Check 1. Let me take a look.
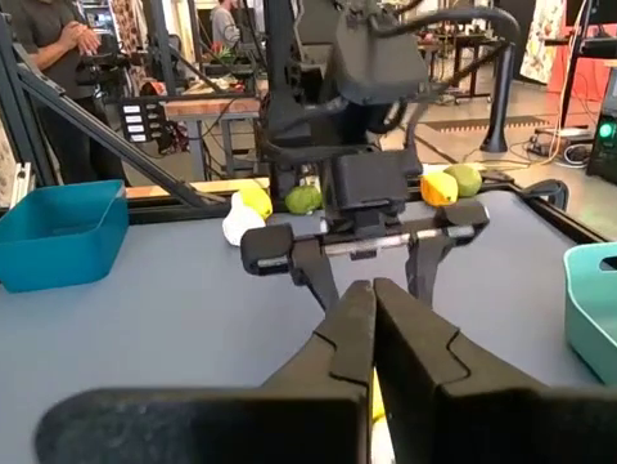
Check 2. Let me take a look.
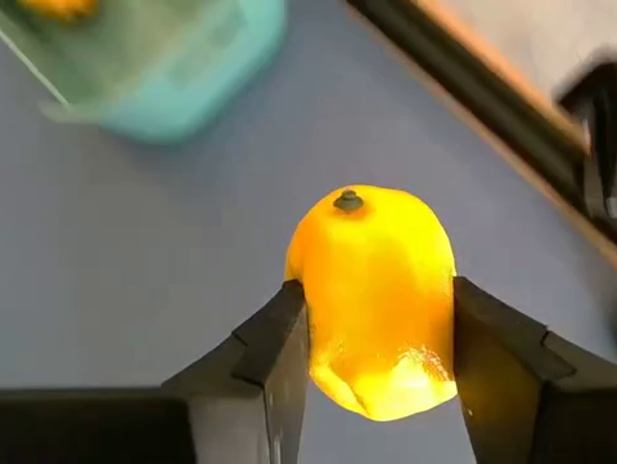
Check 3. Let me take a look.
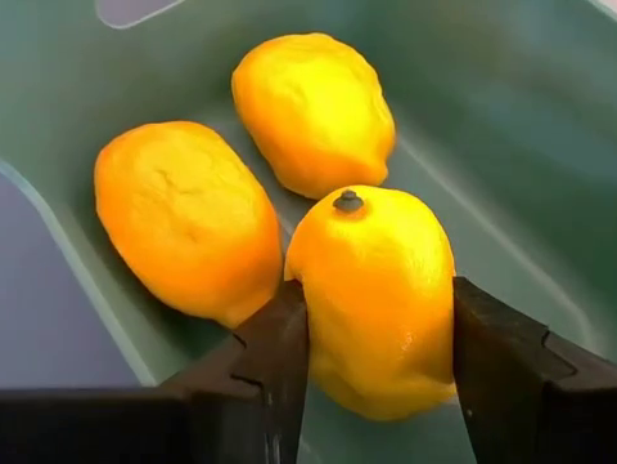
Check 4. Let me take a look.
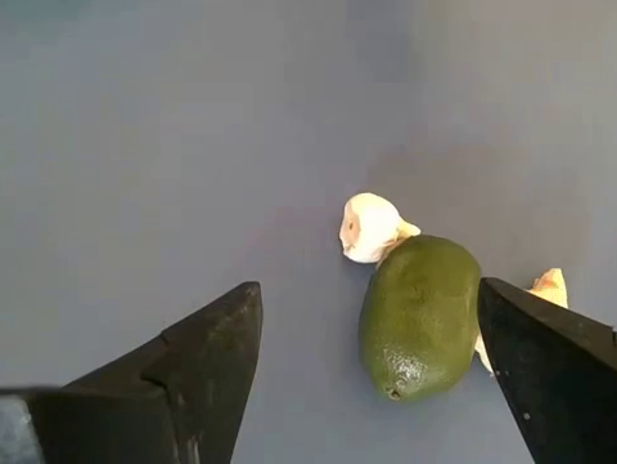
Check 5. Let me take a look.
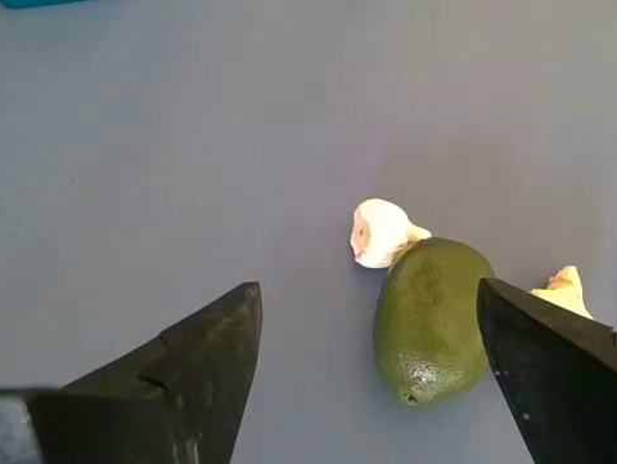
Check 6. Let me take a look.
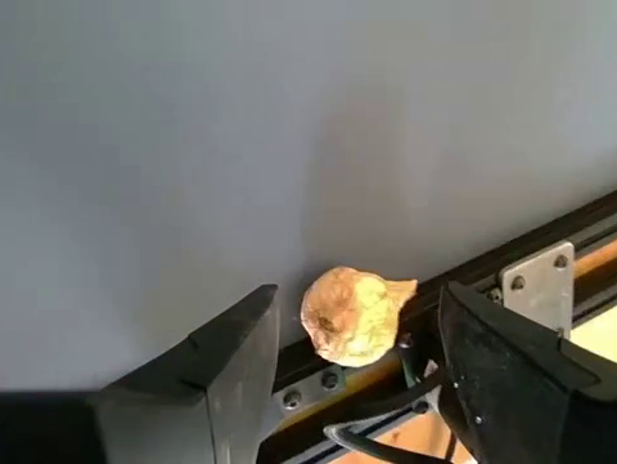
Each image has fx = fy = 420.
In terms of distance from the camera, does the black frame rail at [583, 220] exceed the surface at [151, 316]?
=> yes
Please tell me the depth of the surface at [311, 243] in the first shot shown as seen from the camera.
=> 12.0 inches
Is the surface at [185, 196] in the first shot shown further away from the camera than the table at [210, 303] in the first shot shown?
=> yes
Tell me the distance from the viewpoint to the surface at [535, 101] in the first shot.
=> 185.4 inches
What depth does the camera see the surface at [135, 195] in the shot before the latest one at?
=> 9.8 inches
